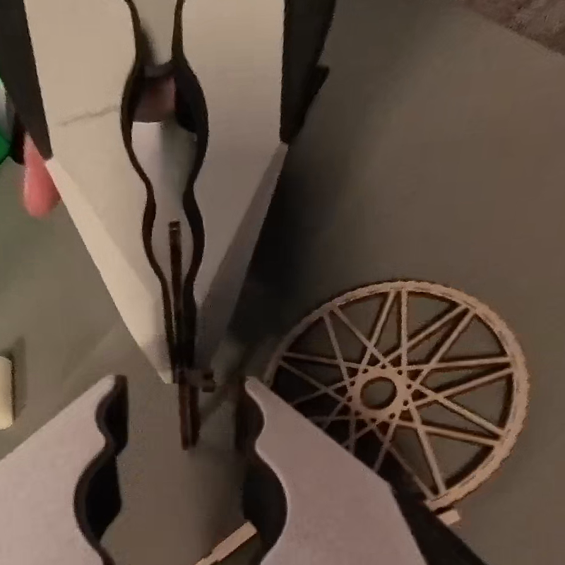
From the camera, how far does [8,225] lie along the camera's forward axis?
0.856ft

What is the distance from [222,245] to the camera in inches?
6.00

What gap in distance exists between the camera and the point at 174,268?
0.492ft

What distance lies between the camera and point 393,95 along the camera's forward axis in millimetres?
215

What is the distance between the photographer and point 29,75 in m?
0.147
